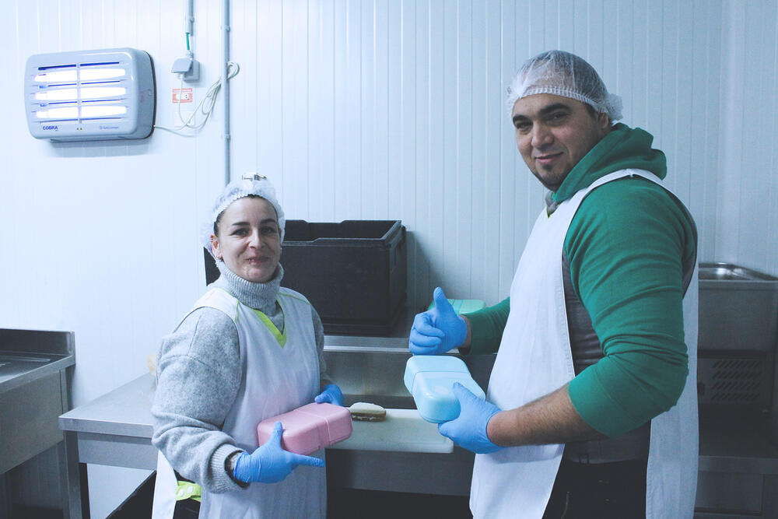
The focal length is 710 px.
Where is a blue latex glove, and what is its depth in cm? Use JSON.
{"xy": [271, 461], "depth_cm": 136.0}
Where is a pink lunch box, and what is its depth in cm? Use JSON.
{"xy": [309, 427], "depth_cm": 142.2}
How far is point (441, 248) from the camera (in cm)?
236.6
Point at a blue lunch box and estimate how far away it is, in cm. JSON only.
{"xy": [437, 385], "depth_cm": 142.6}
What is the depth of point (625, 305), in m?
1.133
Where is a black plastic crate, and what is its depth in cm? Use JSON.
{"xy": [348, 271], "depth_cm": 198.4}
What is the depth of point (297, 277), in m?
2.023
